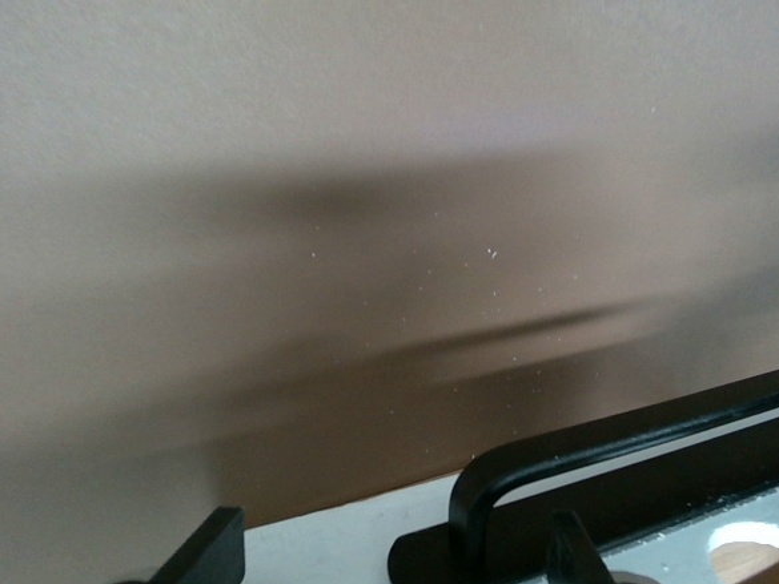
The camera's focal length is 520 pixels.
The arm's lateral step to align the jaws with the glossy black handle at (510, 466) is 37 mm right.
